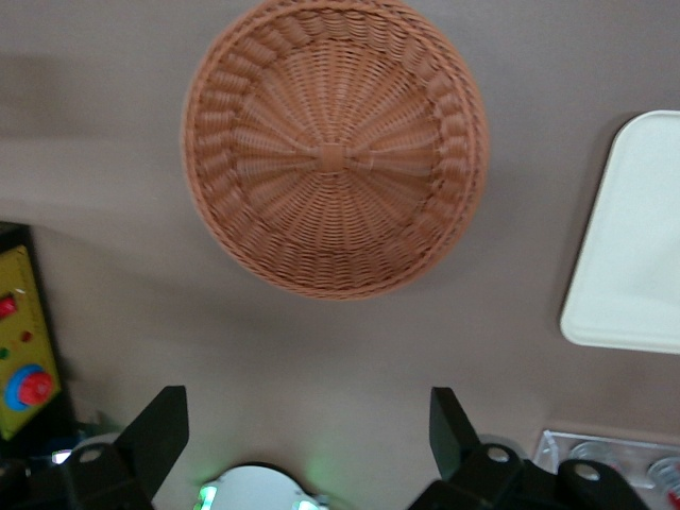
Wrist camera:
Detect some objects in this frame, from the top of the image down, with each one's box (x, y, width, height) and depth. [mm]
1. round wicker basket: [183, 0, 306, 300]; 426 mm
2. white plastic tray: [561, 110, 119, 244]; 471 mm
3. yellow control box: [0, 245, 62, 196]; 534 mm
4. clear plastic container: [533, 430, 147, 80]; 565 mm

